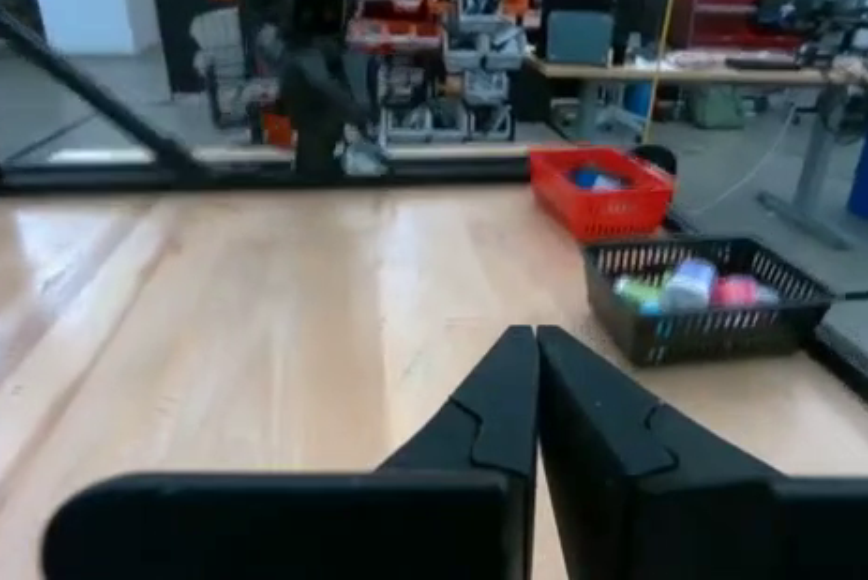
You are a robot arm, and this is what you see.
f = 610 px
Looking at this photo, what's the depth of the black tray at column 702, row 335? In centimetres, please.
40.2
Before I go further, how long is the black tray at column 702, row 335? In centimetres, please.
16.1
